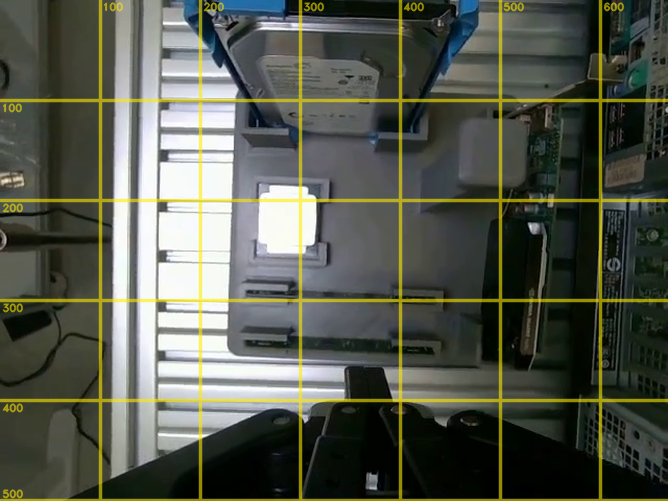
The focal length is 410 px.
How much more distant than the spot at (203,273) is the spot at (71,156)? 82 centimeters.
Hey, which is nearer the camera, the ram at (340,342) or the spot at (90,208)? The ram at (340,342) sits closer.
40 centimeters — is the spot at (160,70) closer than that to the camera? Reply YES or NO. YES
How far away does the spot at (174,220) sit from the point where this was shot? 33 centimeters, roughly.
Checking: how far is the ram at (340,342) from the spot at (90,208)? Estimated: 111 centimeters.
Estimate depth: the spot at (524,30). I'd say 32 centimeters.
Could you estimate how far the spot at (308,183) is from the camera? That's 30 centimeters.
